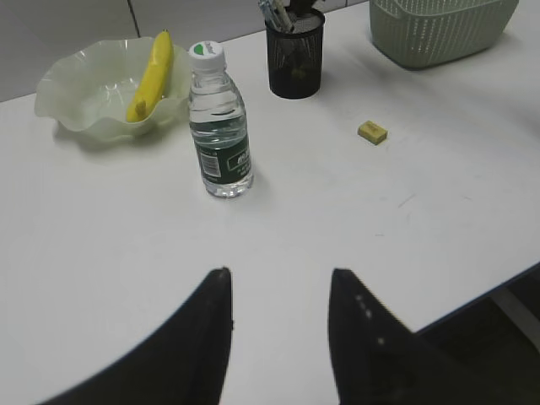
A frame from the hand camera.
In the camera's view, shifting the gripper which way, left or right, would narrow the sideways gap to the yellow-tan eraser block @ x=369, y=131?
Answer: right
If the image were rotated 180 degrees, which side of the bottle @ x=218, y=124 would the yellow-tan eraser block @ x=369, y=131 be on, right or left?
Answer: left
